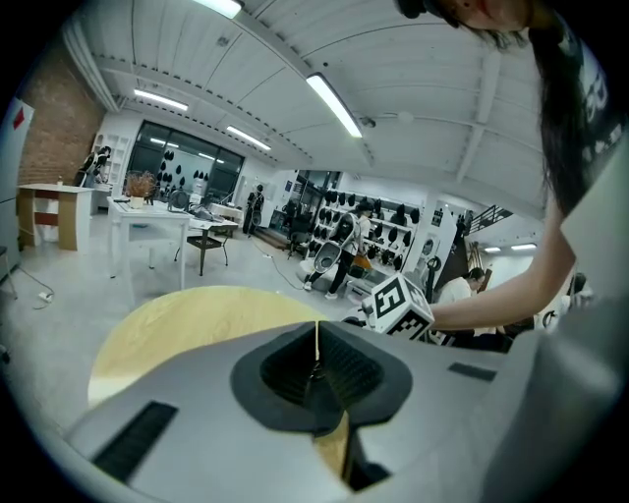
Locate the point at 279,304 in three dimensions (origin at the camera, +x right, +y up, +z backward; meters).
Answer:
(-0.117, -0.181, -0.467)

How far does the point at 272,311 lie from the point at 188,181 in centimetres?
506.4

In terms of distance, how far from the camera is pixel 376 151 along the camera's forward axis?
2.655m

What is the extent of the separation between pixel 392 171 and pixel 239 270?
3.662 meters

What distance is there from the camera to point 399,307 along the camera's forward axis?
0.167 metres

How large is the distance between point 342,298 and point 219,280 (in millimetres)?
1831

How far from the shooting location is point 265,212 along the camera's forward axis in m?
4.350

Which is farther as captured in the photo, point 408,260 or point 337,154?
point 337,154

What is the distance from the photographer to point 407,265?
2595mm

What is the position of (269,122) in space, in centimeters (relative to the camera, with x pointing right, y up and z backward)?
(-100.0, 281.9, -260.4)

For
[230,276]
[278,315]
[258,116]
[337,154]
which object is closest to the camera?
[278,315]

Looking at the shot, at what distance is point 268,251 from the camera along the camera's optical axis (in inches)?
135.03

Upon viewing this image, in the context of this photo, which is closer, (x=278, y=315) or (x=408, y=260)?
(x=278, y=315)

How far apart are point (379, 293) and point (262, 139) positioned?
4.533 m

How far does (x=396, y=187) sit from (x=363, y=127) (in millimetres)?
4057

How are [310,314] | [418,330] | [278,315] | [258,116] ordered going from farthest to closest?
[258,116], [310,314], [278,315], [418,330]

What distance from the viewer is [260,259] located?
275.0 centimetres

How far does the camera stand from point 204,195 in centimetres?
375.2

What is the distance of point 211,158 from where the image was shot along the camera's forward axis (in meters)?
3.530

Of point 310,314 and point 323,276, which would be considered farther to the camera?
point 323,276

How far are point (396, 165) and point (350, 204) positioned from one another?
147.6 cm

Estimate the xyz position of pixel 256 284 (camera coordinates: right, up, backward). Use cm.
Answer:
(-79.5, -47.1, -189.1)

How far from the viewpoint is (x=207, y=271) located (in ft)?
5.556
